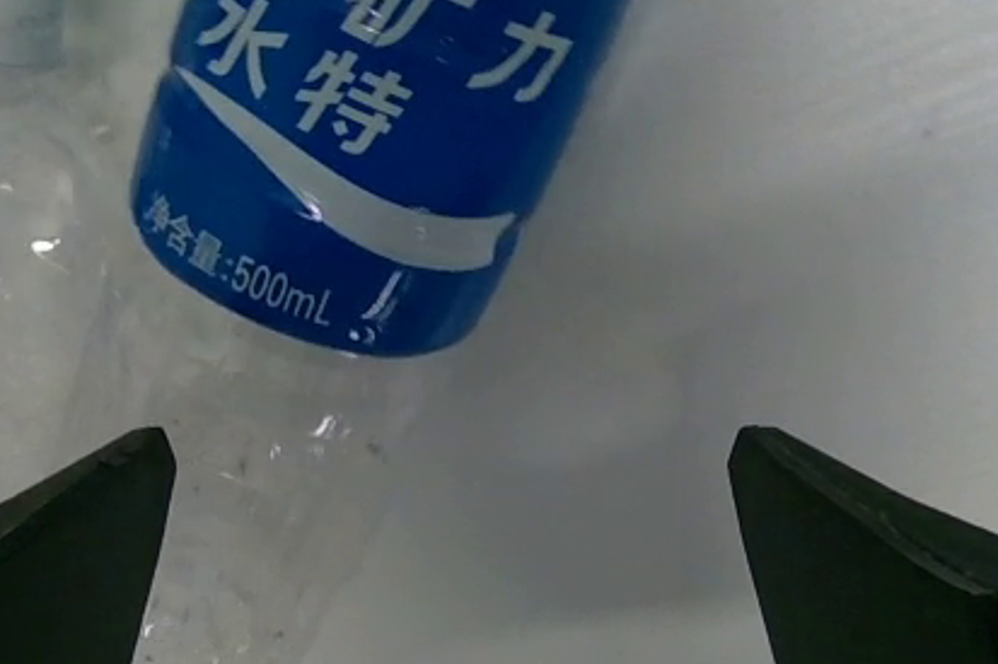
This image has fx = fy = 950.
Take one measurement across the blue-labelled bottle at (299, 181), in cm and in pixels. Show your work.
Real span ~ 5.9 cm
Edge pixels: (148, 120), (506, 265)
Span in pixels = sqrt((506 - 148)**2 + (265 - 120)**2) = 386 px
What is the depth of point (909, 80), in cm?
16.7
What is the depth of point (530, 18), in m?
0.125
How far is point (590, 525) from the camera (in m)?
0.213
